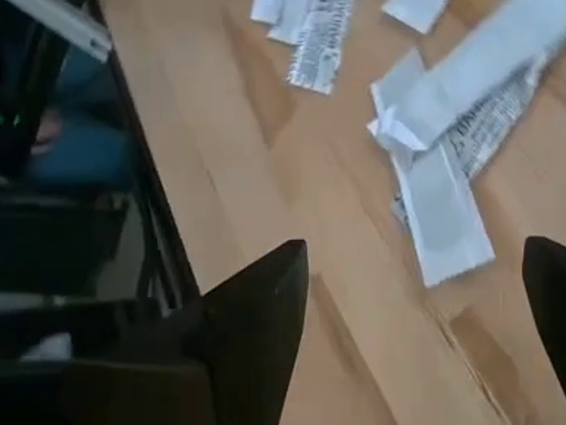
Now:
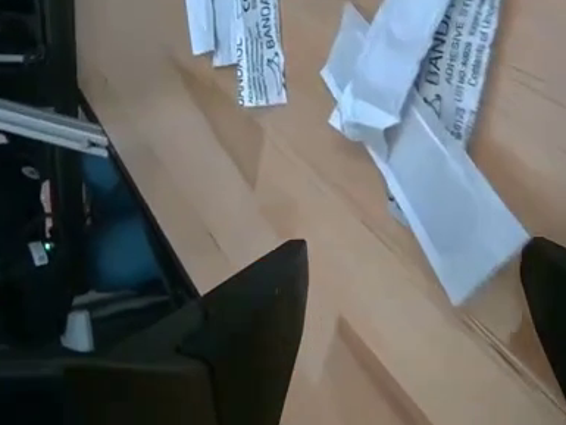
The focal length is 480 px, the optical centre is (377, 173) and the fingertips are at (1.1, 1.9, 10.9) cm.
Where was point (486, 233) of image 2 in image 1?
[467, 246]
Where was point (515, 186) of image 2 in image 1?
[494, 222]
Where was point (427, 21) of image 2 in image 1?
[473, 90]
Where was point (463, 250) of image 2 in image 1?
[446, 252]
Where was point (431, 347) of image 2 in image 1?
[389, 314]
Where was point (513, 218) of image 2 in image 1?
[489, 243]
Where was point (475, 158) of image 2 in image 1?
[474, 194]
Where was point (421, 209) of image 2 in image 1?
[421, 215]
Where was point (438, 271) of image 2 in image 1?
[422, 261]
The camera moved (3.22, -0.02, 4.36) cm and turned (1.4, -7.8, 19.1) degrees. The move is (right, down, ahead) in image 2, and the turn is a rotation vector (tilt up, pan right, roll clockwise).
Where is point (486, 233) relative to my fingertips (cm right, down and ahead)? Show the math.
In image 1: (467, 246)
Lens distortion: small
Without the rotation = (467, 246) rotated by (-1.4, 7.8, -19.1) degrees = (558, 215)
Parallax in x = 558 - 486 = 72 px
Pixels from centre = 558 - 377 = 181 px
Depth = (focal length × move right - pixels from centre × move ahead) / parallax = (480 × 3.22 - 181 × 4.36) / 72 = (1545.6 - 789.16) / 72 = 756.44 / 72 = 10.5 cm
Right of the camera = (x - centre x) × depth / focal length = (486 - 377) × 10.5 / 480 = 2.4 cm
Down from the camera = (y - centre y) × depth / focal length = (233 - 173) × 10.5 / 480 = 1.3 cm
From the fingertips = (right, down, depth) - fingertips = (2.4, 1.3, 10.5) - (1.1, 1.9, 10.9) = (1.3, -0.6, -0.4) cm
Between the fingers? yes
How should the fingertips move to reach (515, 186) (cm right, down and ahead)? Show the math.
In image 1: (494, 222)
Lens distortion: small
Without the rotation = (494, 222) rotated by (-1.4, 7.8, -19.1) degrees = (577, 182)
Parallax in x = 577 - 515 = 62 px
Pixels from centre = 577 - 377 = 200 px
Depth = (focal length × move right - pixels from centre × move ahead) / parallax = (480 × 3.22 - 200 × 4.36) / 62 = (1545.6 - 872) / 62 = 673.6 / 62 = 10.9 cm
Right of the camera = (x - centre x) × depth / focal length = (515 - 377) × 10.9 / 480 = 3.1 cm
Down from the camera = (y - centre y) × depth / focal length = (186 - 173) × 10.9 / 480 = 0.3 cm
From the fingertips = (right, down, depth) - fingertips = (3.1, 0.3, 10.9) - (1.1, 1.9, 10.9) = (2.0, -1.6, 0.0) cm
Between the fingers? maybe
